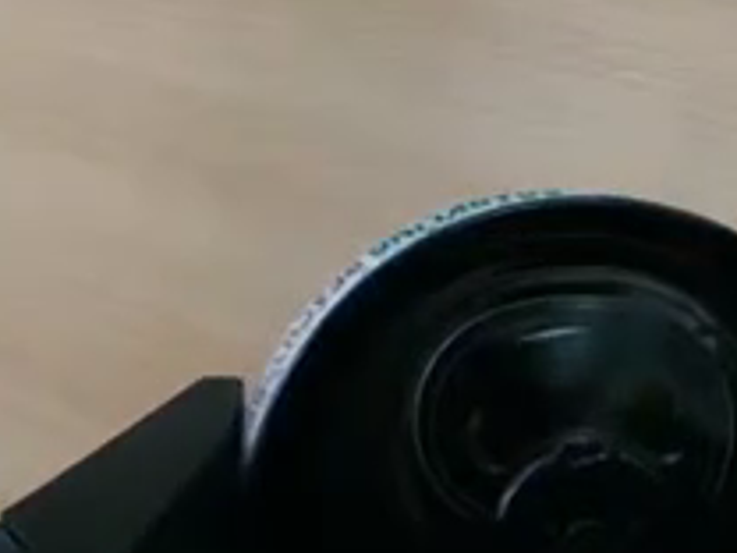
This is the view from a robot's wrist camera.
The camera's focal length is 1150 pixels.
Is the spot at [5, 395] more than 17 inches from where the picture was taken? Return a boolean. -> False
Say the depth of the shelf at [310, 47]. [inches] -> 9.8
Does the camera see the spot at [515, 97] from a shorter distance than the spot at [384, 373]? Return a boolean. -> False
Is the spot at [150, 115] nearer than 20 inches to the camera or not? Return a boolean. -> True
